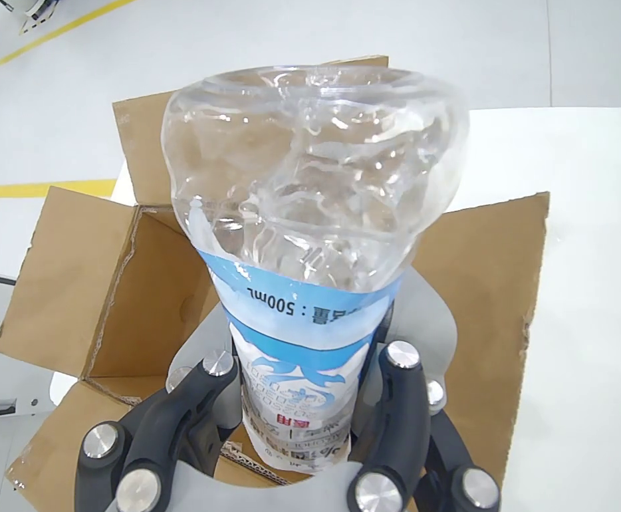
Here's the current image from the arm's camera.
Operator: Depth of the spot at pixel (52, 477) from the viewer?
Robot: Depth: 0.269 metres.
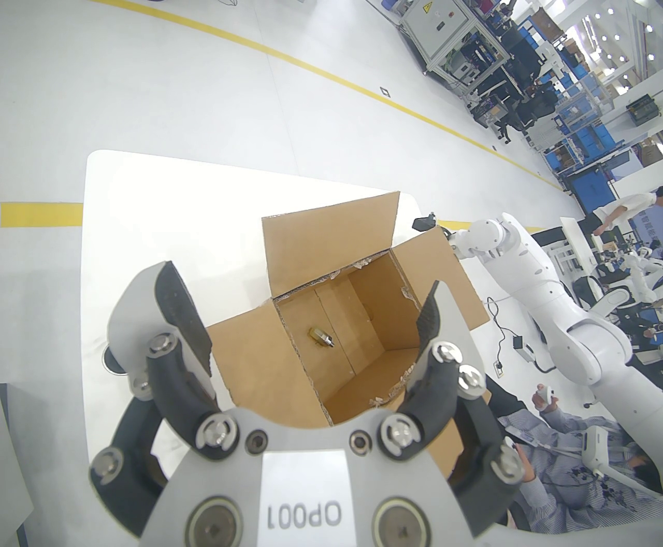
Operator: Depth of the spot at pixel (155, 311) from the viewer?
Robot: Depth: 0.089 metres.
